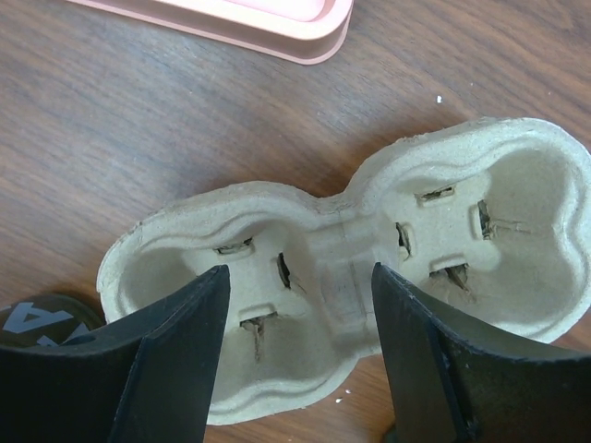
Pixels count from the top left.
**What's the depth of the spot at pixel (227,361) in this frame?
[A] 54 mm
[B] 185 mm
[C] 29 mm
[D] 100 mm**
B

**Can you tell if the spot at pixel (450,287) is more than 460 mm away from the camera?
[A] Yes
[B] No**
B

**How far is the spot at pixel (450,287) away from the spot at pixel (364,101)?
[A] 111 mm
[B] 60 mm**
A

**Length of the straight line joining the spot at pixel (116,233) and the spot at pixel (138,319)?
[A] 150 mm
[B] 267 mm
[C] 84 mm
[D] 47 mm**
A

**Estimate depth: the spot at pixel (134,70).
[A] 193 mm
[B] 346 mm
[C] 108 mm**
A

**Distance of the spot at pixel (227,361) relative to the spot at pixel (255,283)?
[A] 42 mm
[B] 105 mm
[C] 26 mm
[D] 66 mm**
A

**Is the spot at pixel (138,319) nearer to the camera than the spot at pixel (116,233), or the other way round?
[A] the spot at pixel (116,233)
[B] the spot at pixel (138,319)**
B

